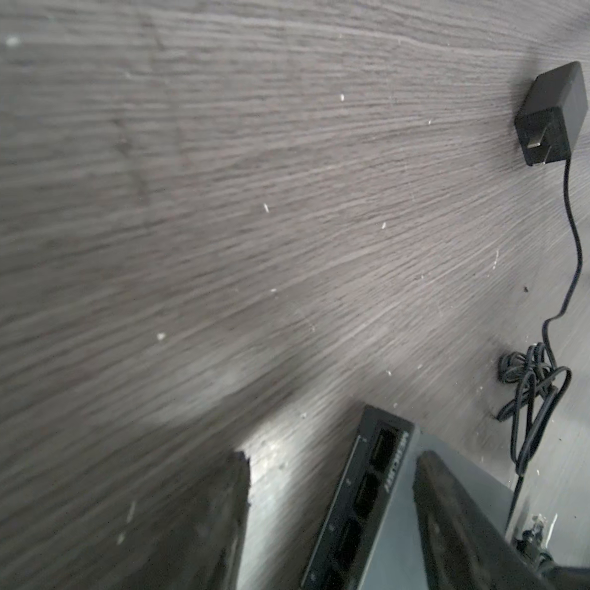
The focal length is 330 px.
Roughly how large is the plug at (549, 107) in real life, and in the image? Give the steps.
Physical span: about 5.8 cm
Edges: (543, 72), (559, 160)
Span in the image = sqrt((559 - 543)^2 + (160 - 72)^2) = 89 px
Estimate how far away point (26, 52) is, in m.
0.066
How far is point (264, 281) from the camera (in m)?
0.101
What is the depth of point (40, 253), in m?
0.068
